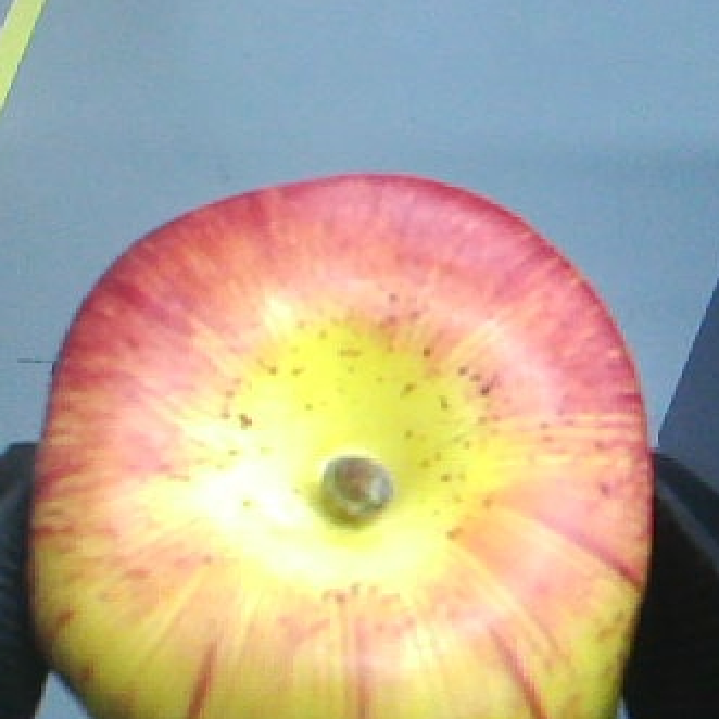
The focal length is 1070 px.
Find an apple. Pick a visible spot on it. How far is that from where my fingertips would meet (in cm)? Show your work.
Where the fingertips would meet: at (344, 525), depth ≈ 12.0 cm
Apple: at (339, 539), depth ≈ 10.1 cm
Ahead = object depth − fingertip depth = 10.1 − 12.0 = -1.9 cm
Right of the fingertips ≈ 0.0 cm
Down from the fingertips ≈ -0.3 cm
Straight-line distance = √(ahead² + right² + down²) = √((-1.9)² + 0.0² + (-0.3)²) = 1.9 cm
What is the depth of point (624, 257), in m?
1.491
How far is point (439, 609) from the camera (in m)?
0.090
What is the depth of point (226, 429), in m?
0.106
